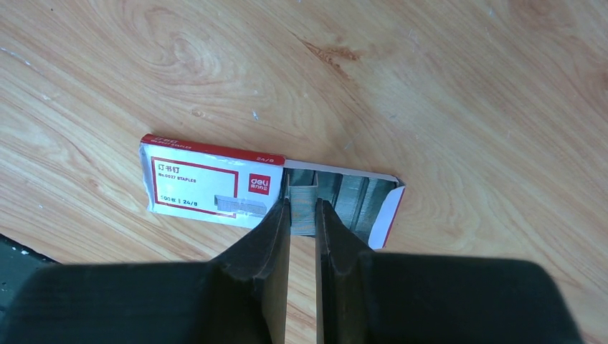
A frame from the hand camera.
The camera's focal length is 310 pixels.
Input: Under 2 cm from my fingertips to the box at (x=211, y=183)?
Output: nope
